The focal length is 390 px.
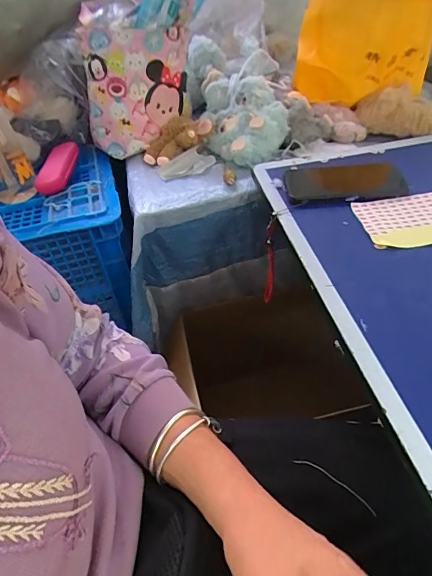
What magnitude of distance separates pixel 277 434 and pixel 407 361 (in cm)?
17.4

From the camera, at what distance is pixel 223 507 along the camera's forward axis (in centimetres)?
26.4

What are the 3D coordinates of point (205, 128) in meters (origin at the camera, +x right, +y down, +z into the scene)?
(-0.019, -0.276, 0.671)

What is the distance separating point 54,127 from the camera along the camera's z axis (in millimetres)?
723

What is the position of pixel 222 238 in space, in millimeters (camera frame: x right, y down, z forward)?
(11, -84, 663)

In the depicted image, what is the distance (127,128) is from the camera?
2.224ft

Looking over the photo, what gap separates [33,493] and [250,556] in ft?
0.435

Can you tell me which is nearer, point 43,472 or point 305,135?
point 43,472

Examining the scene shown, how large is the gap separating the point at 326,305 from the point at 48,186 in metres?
0.503

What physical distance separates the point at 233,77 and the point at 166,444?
2.238ft

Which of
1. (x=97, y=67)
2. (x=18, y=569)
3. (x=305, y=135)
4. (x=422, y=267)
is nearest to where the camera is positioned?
(x=18, y=569)

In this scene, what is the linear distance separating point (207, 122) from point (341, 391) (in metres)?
0.640

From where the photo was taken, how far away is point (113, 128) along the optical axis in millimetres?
682

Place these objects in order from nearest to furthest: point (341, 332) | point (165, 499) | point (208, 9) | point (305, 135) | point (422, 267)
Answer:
point (165, 499) < point (341, 332) < point (422, 267) < point (305, 135) < point (208, 9)

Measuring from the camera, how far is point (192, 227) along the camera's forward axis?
24.84 inches

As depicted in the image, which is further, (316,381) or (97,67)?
(316,381)

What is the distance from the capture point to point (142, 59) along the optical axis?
616 mm

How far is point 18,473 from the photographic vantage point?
203 millimetres

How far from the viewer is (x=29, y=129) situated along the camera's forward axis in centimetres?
68.9

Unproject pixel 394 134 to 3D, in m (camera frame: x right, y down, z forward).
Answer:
(0.315, -0.270, 0.680)

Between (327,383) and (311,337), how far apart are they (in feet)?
0.409

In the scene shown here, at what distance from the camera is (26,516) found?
0.199 metres
